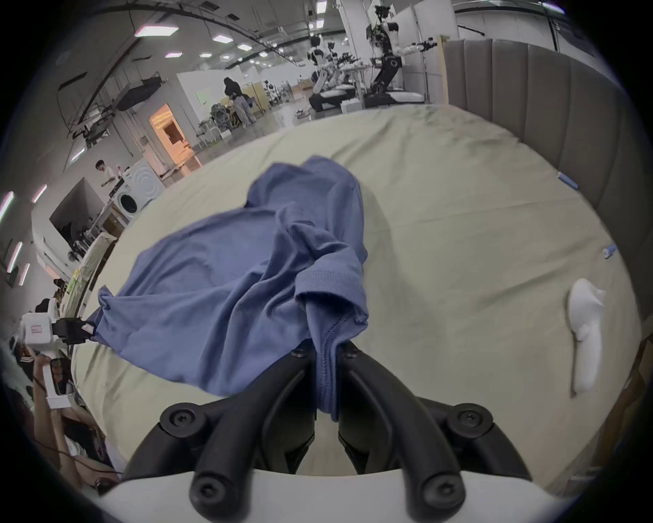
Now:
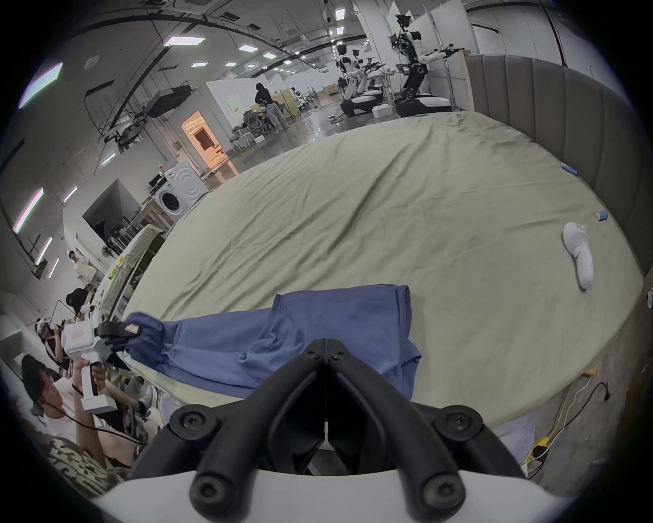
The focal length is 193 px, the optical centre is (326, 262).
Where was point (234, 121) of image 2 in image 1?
[202, 114]
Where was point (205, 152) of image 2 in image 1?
[173, 147]
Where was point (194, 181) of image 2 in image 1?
[153, 182]
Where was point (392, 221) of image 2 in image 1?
hidden
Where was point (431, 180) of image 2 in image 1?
[368, 198]
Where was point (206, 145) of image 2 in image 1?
[174, 139]
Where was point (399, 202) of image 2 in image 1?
hidden
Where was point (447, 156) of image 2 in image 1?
[403, 157]
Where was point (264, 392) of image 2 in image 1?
on the gripper
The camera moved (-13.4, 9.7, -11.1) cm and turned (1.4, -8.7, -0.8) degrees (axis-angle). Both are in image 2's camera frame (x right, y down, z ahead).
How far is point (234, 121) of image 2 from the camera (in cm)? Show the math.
In image 1: (202, 114)
Lens distortion: too large to triangulate
Estimated depth ≈ 528.6 cm
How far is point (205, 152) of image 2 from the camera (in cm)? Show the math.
In image 1: (173, 147)
Lens distortion: too large to triangulate
Estimated depth ≈ 586.7 cm
